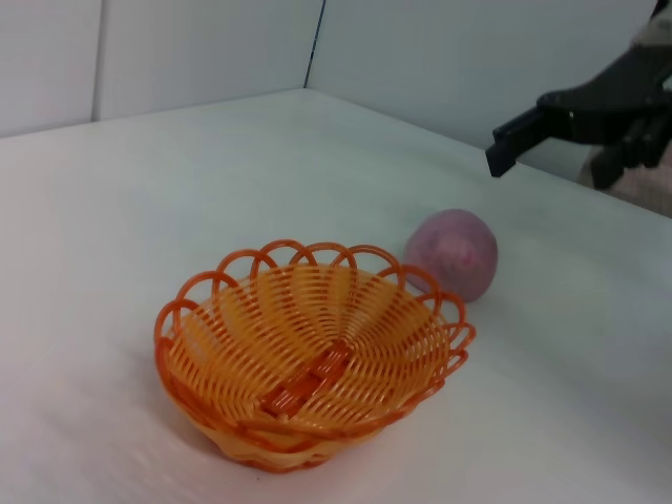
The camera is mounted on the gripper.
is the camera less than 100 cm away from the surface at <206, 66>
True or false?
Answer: True.
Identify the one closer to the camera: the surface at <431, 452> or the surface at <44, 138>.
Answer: Looks like the surface at <431, 452>.
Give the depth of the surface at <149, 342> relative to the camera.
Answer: Close to 30.0 cm.
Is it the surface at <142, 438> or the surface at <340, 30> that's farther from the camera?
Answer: I'd go with the surface at <340, 30>.
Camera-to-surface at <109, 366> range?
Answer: Maybe 28.0 cm.
